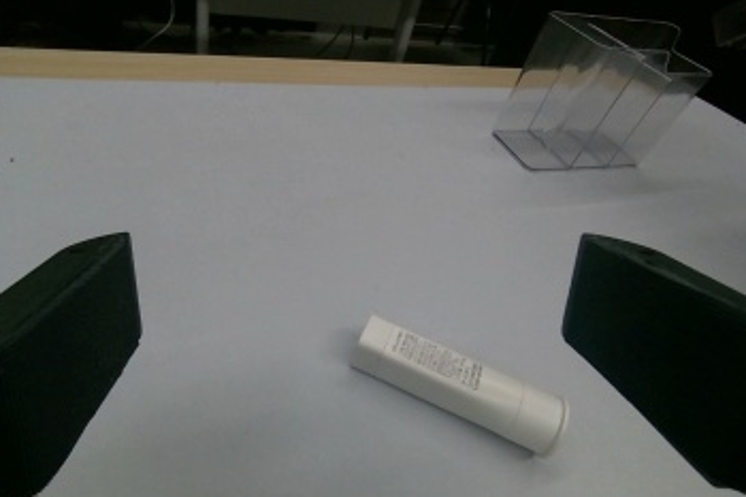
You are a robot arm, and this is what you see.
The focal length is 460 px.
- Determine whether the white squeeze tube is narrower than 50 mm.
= Yes.
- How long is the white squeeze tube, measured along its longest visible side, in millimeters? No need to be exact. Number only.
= 91
